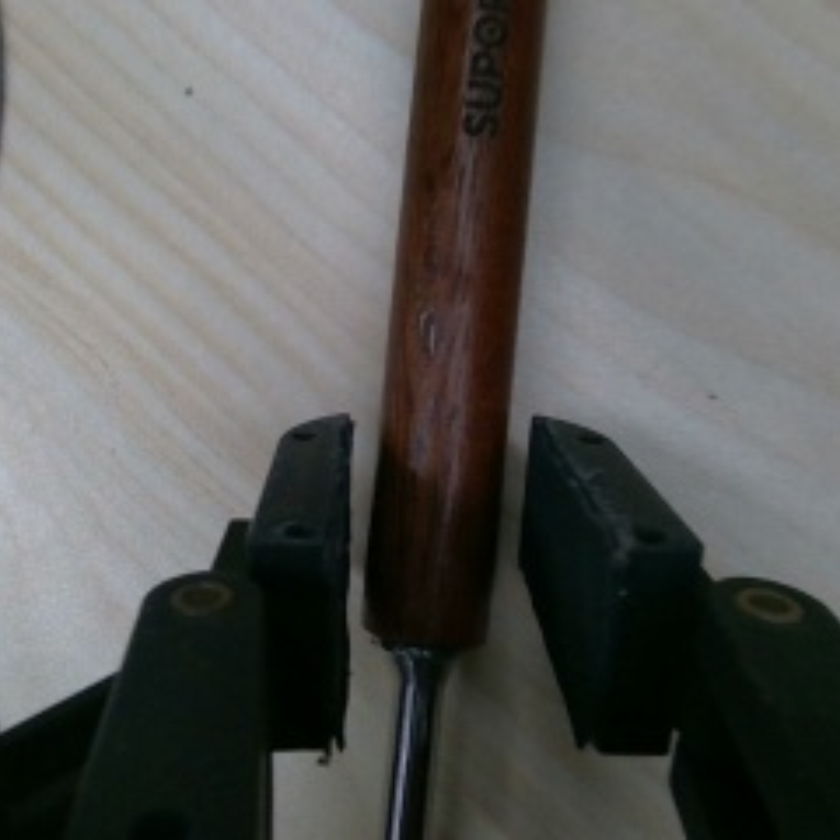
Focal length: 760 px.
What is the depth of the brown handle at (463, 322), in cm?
9.3
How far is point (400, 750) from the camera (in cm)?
8.9
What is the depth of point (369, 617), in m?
0.091
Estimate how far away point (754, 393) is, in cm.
11.8
